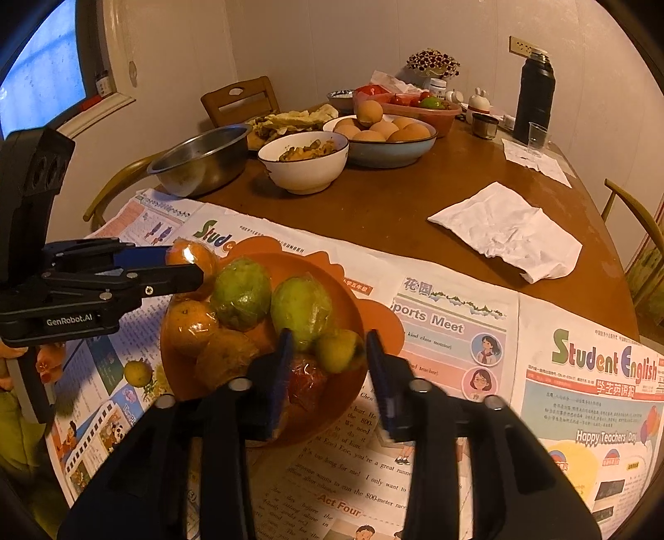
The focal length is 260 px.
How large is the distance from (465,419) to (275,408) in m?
0.061

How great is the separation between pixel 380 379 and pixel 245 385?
47mm

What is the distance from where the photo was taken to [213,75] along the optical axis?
0.884 metres

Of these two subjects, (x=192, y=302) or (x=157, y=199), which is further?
(x=157, y=199)

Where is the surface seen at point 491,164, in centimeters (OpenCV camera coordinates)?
(29.3, -19.7, 35.8)

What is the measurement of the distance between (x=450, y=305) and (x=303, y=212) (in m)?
0.186

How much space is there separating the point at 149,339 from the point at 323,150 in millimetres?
304

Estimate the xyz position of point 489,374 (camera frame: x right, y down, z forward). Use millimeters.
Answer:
(109, 69, 139)

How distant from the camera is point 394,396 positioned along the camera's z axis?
0.076 metres

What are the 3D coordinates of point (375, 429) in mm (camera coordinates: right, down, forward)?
(27, 91, 128)

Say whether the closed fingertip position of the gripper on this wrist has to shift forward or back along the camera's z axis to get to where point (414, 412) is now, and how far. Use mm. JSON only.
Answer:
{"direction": "back", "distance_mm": 59}

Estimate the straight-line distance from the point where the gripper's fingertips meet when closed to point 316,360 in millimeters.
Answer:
15

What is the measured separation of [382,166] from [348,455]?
1.132 ft

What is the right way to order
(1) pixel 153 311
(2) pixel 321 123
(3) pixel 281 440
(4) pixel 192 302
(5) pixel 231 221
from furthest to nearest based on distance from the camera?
(2) pixel 321 123
(5) pixel 231 221
(1) pixel 153 311
(4) pixel 192 302
(3) pixel 281 440

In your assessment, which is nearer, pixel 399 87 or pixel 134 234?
pixel 134 234

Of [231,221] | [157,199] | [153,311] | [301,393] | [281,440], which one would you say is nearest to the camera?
[281,440]

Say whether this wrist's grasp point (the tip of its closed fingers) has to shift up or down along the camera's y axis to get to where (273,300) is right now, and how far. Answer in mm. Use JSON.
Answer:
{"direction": "up", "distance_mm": 20}

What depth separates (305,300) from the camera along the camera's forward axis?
0.148m

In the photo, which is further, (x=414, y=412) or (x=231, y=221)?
(x=231, y=221)

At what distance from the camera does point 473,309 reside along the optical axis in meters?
0.174

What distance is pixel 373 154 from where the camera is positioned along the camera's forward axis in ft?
1.021

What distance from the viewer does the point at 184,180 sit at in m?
0.305

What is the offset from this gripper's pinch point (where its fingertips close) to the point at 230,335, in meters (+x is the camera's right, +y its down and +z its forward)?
(-0.061, 0.001, 0.015)

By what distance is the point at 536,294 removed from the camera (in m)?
0.175

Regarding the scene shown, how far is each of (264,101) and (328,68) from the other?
1.175 ft

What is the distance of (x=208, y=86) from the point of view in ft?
2.941

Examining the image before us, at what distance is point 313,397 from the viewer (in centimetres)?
13.0
